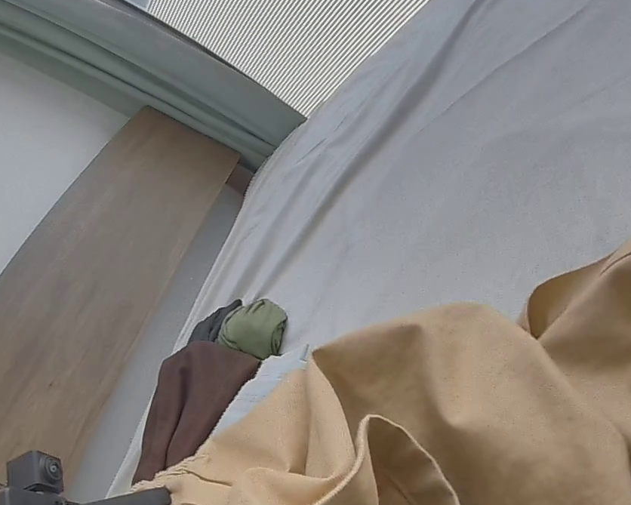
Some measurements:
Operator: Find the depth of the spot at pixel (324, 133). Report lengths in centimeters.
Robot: ~93.5 centimeters
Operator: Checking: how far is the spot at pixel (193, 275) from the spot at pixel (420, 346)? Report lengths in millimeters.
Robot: ~1019 millimeters
